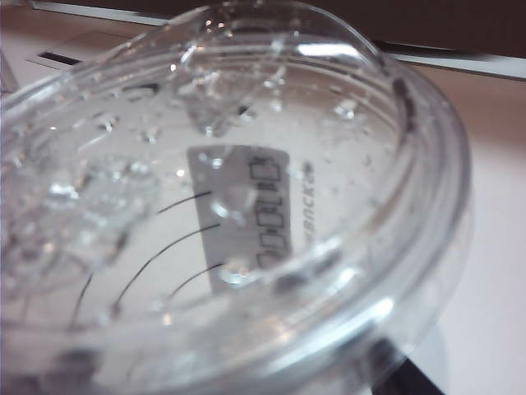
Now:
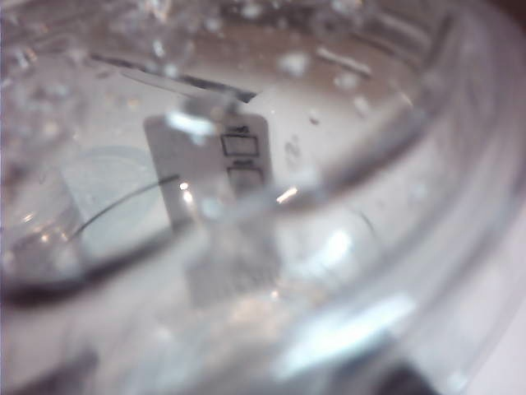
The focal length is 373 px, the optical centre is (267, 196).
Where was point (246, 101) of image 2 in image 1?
[242, 111]
